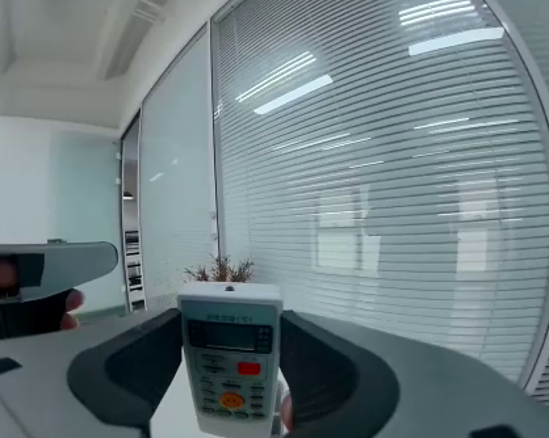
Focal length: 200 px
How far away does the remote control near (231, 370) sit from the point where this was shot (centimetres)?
8.8 cm.
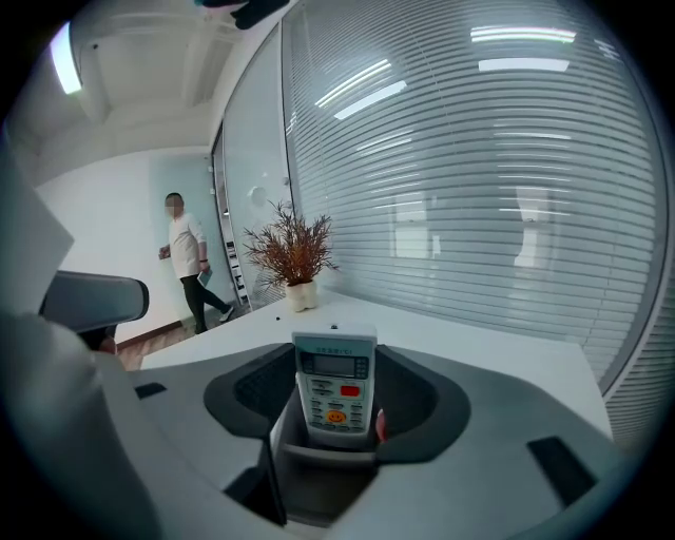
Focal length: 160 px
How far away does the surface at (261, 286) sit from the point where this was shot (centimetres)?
112.0 cm.
